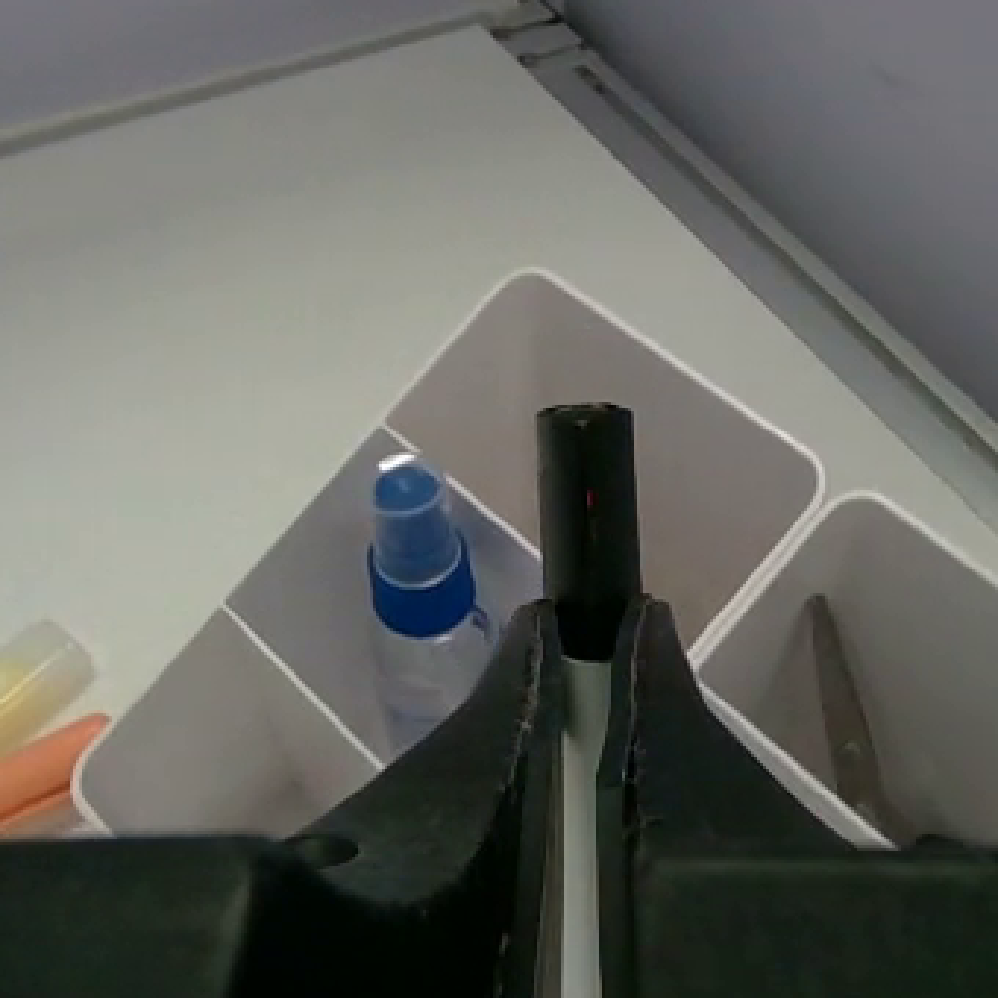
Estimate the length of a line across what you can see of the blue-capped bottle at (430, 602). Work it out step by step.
Real span: about 2.2 cm
Opposite edges: (373, 606), (476, 599)
Span in pixels = sqrt((476 - 373)^2 + (606 - 599)^2) = 103 px
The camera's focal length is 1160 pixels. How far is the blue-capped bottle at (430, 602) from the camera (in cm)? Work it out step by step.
Distance from the camera = focal length * real span / span in pixels = 1160 * 2.2 / 103 = 24.8 cm
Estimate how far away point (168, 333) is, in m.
0.44
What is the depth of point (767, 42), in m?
0.52
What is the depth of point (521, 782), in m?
0.09
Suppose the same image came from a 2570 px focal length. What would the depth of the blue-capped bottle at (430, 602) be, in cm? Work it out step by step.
Distance from the camera = focal length * real span / span in pixels = 2570 * 2.2 / 103 = 54.9 cm
